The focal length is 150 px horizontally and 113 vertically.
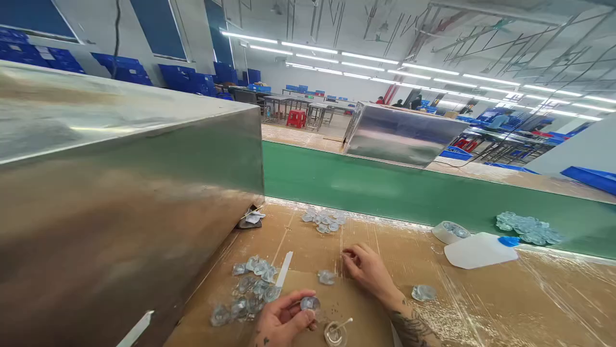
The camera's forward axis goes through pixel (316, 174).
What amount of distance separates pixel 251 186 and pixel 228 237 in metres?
0.198

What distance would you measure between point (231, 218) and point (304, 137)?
1.010 meters

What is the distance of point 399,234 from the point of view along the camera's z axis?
0.499 meters

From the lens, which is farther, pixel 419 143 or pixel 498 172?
pixel 498 172

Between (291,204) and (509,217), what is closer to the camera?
(291,204)

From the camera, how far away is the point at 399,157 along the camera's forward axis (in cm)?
107.4

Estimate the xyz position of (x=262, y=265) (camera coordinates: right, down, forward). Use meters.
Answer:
(-0.122, 0.272, 0.340)

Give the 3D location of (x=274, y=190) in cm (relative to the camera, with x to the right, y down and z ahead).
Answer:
(-32.2, 16.1, 115.6)

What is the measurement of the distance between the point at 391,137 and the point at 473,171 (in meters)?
0.897

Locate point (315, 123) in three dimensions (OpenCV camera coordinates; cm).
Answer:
(-3.5, -176.2, 394.1)

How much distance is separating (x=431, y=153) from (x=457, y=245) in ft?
2.822

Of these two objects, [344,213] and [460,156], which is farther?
[460,156]

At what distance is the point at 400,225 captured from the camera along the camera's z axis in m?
0.541

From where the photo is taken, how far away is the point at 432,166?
3.672ft

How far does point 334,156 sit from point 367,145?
261 millimetres

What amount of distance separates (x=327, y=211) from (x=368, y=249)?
7.84 inches

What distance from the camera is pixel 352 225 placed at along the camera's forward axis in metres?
0.499

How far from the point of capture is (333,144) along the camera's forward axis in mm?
1163

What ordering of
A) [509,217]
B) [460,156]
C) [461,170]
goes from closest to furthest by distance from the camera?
[509,217] < [461,170] < [460,156]

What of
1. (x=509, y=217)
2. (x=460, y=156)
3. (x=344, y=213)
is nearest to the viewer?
(x=344, y=213)

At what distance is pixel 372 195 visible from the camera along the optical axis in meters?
1.135

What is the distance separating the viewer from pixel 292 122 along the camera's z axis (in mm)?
3694

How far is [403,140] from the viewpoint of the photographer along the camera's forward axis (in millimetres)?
1002
